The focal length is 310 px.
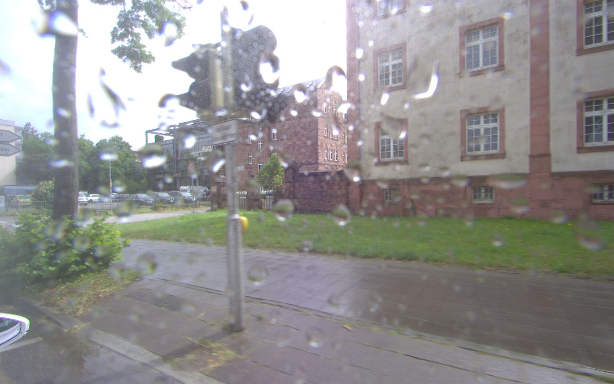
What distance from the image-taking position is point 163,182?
3044 inches

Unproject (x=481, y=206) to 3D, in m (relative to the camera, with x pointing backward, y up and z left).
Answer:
(-12.74, -0.34, -7.05)

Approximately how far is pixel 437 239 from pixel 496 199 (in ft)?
22.9

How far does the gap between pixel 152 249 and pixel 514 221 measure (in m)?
10.9

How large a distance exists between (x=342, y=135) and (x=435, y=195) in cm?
4683

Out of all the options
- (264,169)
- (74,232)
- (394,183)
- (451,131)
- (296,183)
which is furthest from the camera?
(264,169)

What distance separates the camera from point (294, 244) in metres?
7.45

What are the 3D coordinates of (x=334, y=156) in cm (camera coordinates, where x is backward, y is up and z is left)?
(-5650, 717, -484)

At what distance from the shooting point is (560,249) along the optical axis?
5.79 m

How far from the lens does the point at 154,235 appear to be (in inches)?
401

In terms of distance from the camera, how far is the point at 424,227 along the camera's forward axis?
954 centimetres

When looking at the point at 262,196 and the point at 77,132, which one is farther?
the point at 262,196

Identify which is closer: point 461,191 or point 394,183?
point 461,191

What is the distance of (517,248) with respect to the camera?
6.05 metres

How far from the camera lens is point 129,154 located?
76.9 m

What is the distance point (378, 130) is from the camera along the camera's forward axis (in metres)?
15.0

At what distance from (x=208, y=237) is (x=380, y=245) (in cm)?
499

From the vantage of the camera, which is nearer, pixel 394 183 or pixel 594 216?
pixel 594 216

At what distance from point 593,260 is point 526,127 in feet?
28.0

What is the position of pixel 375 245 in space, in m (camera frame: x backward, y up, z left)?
(-6.75, -0.99, -1.47)

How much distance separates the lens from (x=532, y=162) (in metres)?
11.8

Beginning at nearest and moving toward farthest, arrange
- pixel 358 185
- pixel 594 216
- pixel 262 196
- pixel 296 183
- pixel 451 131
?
pixel 594 216
pixel 451 131
pixel 358 185
pixel 296 183
pixel 262 196

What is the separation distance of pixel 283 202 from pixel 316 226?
27.5 feet
